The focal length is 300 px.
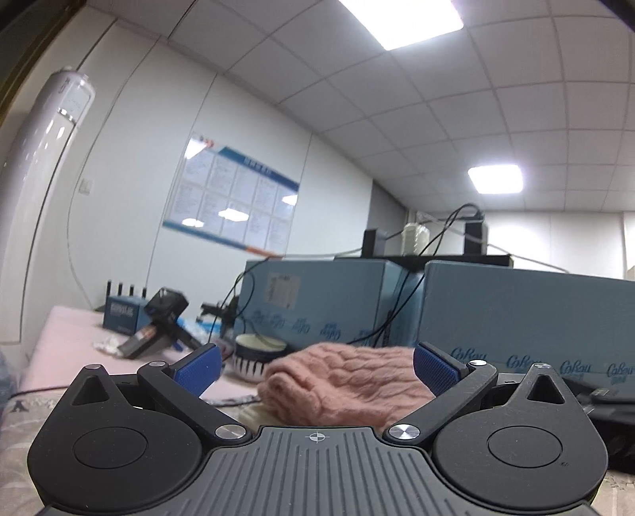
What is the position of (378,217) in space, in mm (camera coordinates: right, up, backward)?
(757, 707, -3678)

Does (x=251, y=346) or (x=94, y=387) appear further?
(x=251, y=346)

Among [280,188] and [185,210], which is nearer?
[185,210]

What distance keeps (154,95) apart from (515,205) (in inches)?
163.09

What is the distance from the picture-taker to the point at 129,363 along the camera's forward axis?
1.445 ft

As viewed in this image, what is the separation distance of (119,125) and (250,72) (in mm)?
1112

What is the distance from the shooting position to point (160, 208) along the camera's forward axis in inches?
69.93

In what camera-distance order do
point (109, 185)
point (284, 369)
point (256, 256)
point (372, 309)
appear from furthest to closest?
point (256, 256)
point (109, 185)
point (372, 309)
point (284, 369)

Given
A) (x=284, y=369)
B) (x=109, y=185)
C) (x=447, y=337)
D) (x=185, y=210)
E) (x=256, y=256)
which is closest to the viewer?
(x=284, y=369)

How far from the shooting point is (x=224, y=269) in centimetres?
219.6

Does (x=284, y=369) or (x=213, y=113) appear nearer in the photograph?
(x=284, y=369)

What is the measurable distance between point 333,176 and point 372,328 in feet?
9.195

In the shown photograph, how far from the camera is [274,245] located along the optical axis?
2545 millimetres

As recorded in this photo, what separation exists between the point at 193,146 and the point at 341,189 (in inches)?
66.56

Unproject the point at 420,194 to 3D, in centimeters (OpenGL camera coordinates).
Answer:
(137.5, 106.0, -373.9)

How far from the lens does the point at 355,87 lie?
2010 millimetres

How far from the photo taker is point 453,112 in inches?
79.00

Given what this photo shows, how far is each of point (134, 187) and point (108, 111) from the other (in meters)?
0.593

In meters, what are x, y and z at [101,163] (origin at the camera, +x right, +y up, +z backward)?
(-1.384, 0.701, -1.417)

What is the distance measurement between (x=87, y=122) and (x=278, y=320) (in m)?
1.871

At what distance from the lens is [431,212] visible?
4213mm

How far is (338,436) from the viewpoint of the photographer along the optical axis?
60 mm

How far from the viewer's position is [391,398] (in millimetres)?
257
